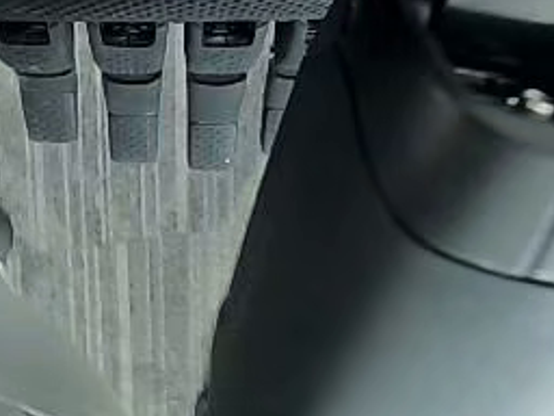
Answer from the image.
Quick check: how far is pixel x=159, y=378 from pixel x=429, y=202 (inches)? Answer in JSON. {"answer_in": 28.0}
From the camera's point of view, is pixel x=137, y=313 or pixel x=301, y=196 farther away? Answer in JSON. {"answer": "pixel x=137, y=313"}
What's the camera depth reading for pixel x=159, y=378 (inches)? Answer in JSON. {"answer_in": 28.7}
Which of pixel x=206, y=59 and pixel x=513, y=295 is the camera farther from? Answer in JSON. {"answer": "pixel x=206, y=59"}
